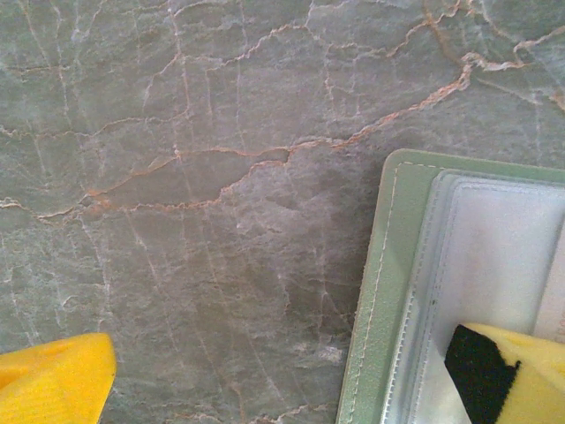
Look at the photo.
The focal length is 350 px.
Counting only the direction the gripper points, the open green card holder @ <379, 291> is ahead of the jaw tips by 0.010 m.
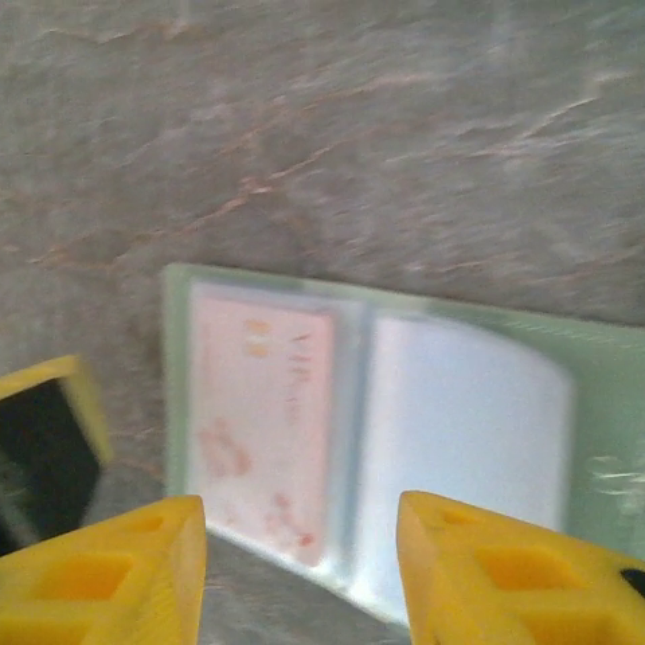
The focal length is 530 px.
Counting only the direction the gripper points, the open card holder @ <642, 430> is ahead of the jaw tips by 0.029 m.
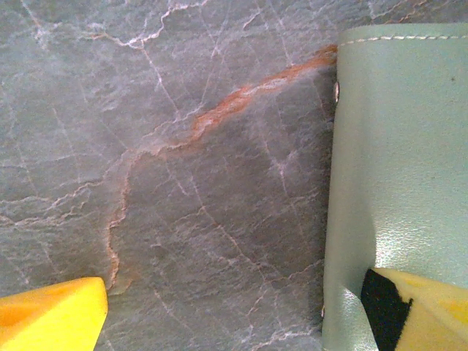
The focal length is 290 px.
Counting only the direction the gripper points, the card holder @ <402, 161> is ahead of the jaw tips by 0.007 m.
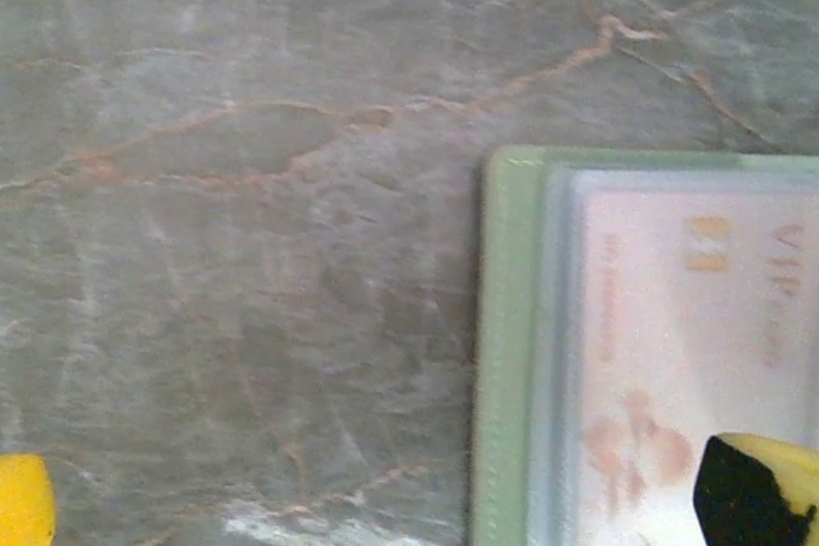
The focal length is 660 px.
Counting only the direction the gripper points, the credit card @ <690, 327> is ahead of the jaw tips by 0.049 m.
